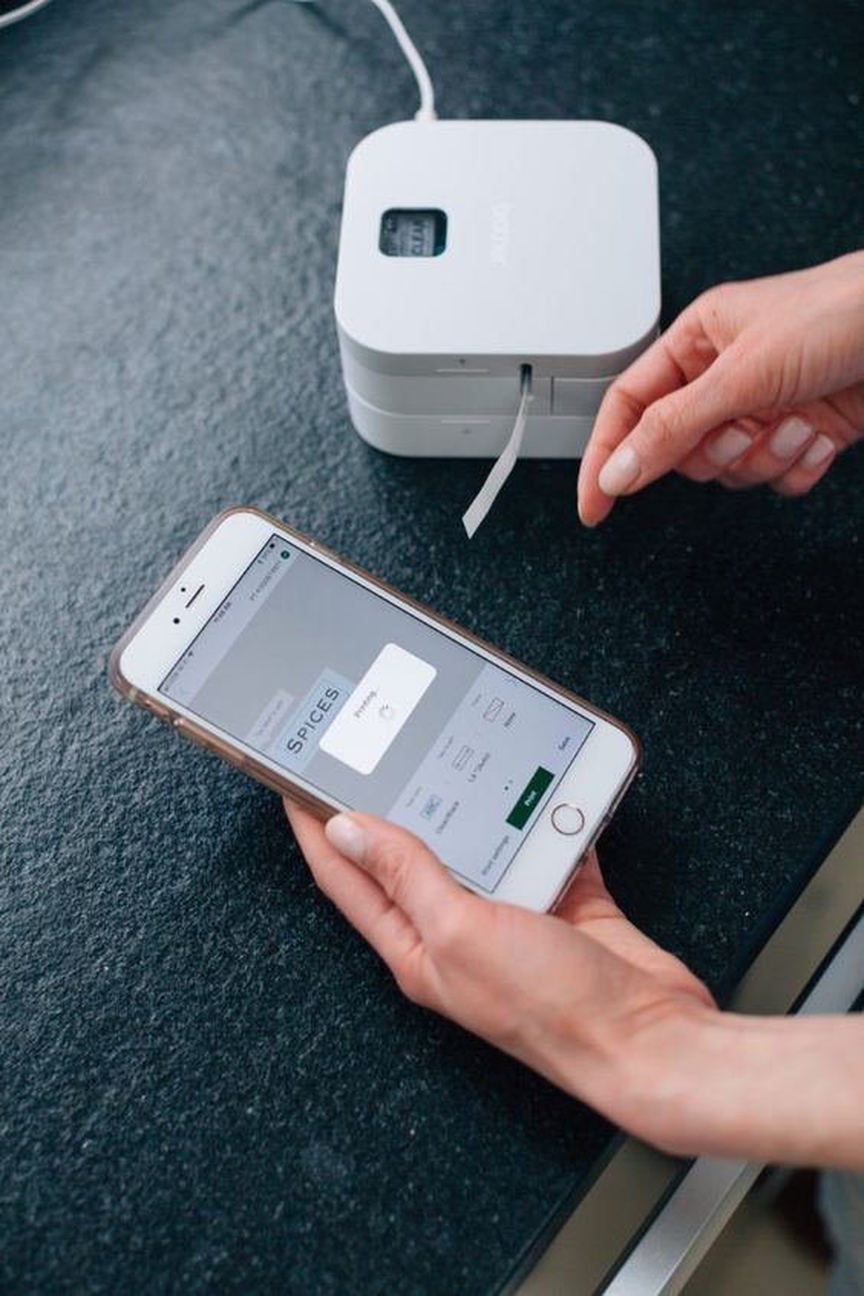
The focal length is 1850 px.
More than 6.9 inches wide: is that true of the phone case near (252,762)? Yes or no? No
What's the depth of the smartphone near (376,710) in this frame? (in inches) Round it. Roughly 22 inches.
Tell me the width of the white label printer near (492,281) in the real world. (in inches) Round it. Just about 5 inches.
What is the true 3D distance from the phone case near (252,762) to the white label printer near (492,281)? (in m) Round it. Roughly 0.17 metres in a straight line.
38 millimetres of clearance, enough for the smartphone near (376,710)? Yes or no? No
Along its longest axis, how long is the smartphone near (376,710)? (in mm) 149 millimetres.
